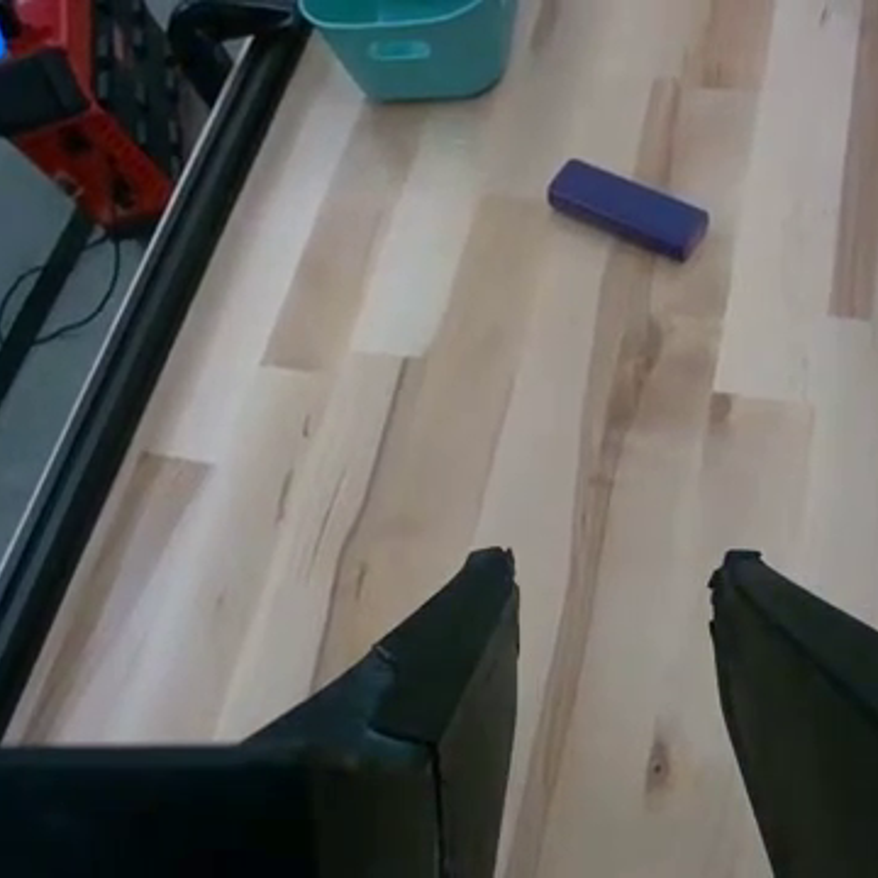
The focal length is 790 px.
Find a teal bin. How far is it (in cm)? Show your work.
Position in the image: (423, 49)
Edges: (332, 51), (508, 51)
Apparent size = 508 - 332 = 176 px
Real size ~ 9.1 cm
Depth = focal length * real size / apparent size = 790 * 9.1 / 176 = 40.8 cm
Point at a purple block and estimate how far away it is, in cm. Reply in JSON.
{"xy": [596, 196], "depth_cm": 37.7}
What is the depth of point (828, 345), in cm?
34.3
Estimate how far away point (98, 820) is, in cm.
3.6
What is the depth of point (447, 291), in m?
0.388
